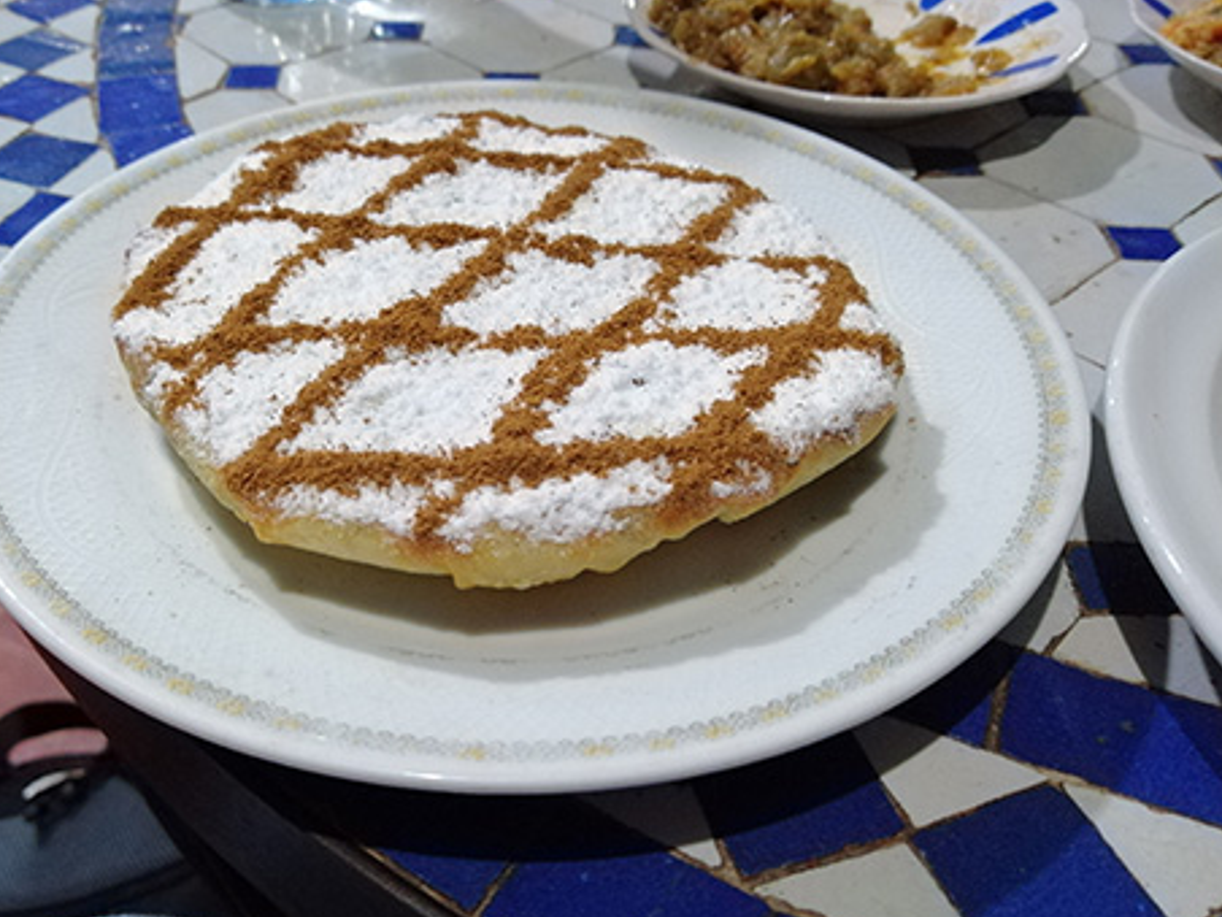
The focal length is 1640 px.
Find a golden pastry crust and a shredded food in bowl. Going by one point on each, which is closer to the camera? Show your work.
Golden pastry crust: pixel (498, 347), depth ≈ 39.4 cm
Shredded food in bowl: pixel (807, 31), depth ≈ 54.5 cm
Depths: 39.4 < 54.5
Closer: golden pastry crust
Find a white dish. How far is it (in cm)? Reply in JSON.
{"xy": [563, 645], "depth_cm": 35.6}
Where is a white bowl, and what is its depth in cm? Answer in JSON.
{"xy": [890, 12], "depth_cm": 59.8}
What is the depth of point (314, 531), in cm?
36.1
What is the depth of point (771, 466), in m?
0.37
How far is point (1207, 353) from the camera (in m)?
0.41
